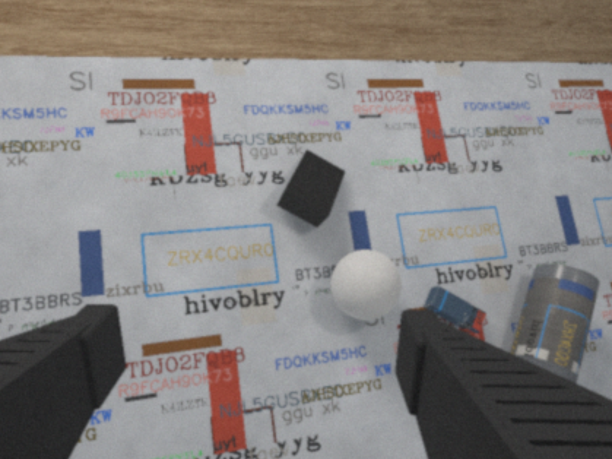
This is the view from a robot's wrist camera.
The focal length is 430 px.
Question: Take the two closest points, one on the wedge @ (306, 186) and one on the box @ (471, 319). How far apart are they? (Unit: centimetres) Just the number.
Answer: 13.8

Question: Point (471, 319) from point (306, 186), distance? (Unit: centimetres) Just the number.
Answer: 21.9

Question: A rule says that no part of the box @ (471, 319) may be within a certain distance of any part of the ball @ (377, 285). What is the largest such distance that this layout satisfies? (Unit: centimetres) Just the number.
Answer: 4.7

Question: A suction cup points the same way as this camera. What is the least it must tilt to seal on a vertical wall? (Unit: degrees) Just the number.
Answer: 70

